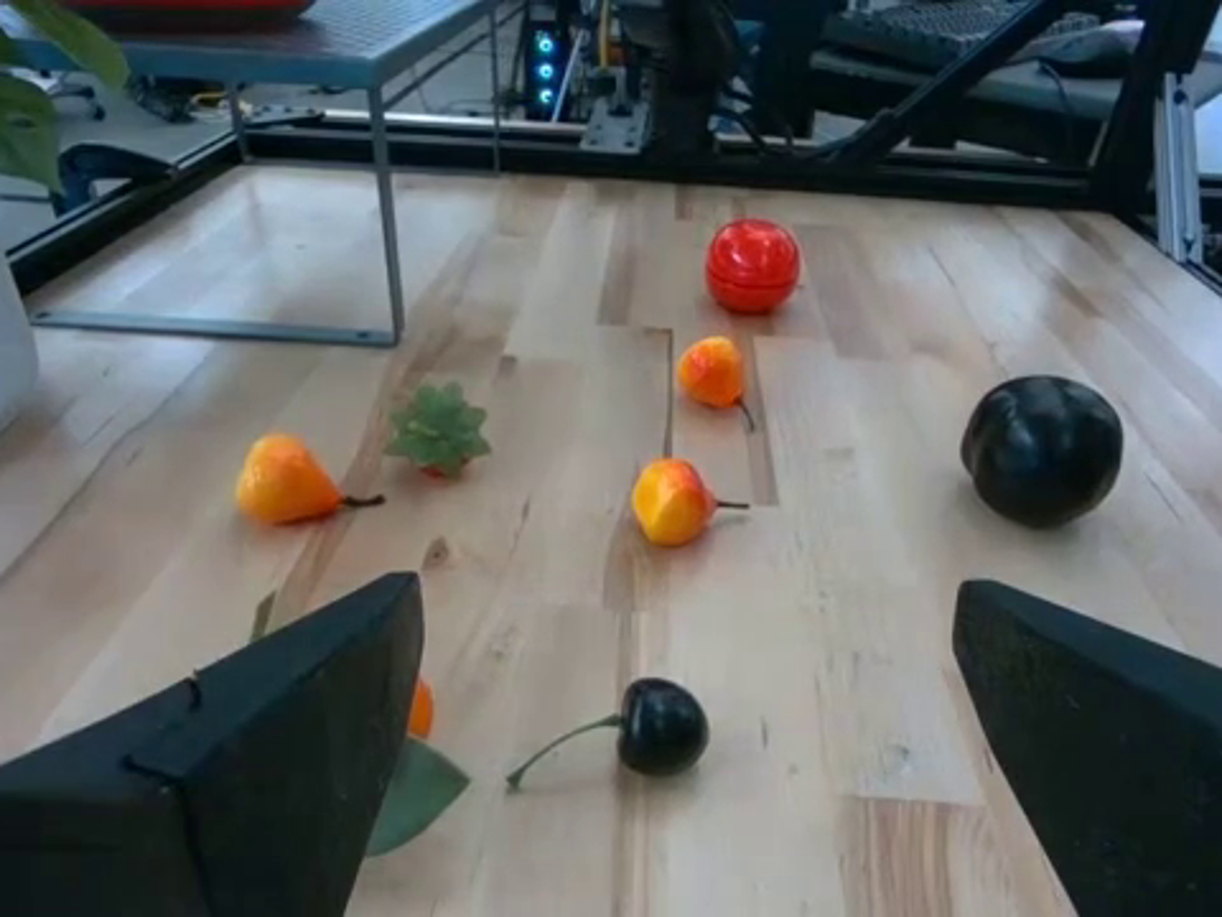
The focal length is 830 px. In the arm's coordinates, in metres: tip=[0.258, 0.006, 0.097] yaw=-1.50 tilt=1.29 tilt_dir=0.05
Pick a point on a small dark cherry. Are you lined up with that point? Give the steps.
Small dark cherry: at (665, 727)
Where the gripper would land if lowered straight down: below the image
Error right in the image: about 0.006 m
Error up in the image: about 0.057 m
Image right, in the arm's axes = (cos(yaw), sin(yaw)) = (cos(-1.50), sin(-1.50)) = (0.071, -0.997)
Image up, in the arm's axes = (-sin(yaw), cos(yaw)) = (0.997, 0.071)
Move = error right * image right + error up * image up = 0.006 * (0.071, -0.997) + 0.057 * (0.997, 0.071) = (0.057, -0.002) m
Target = tip + move = (0.258, 0.006) + (0.057, -0.002) = (0.315, 0.004) m
Distance to move = sqrt(0.057^2 + (-0.002)^2) = 0.057 m
Lined up (within 0.02 m)? 0.057 >= 0.02, so no
